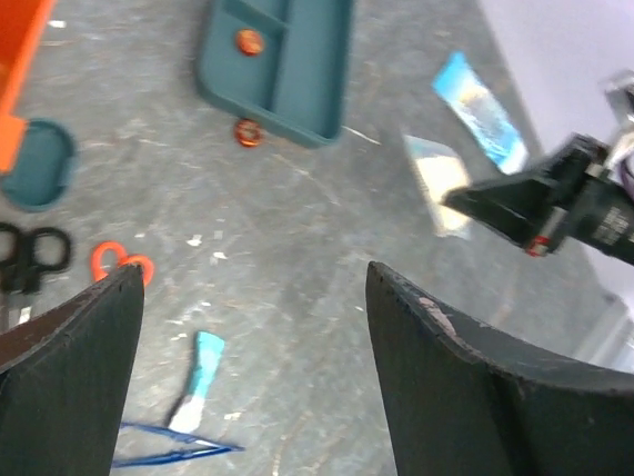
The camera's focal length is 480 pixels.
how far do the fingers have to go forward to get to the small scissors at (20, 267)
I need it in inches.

approximately 3.7 in

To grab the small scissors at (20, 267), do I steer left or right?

left

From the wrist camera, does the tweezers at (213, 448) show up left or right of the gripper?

left

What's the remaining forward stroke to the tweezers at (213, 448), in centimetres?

approximately 1.1 cm

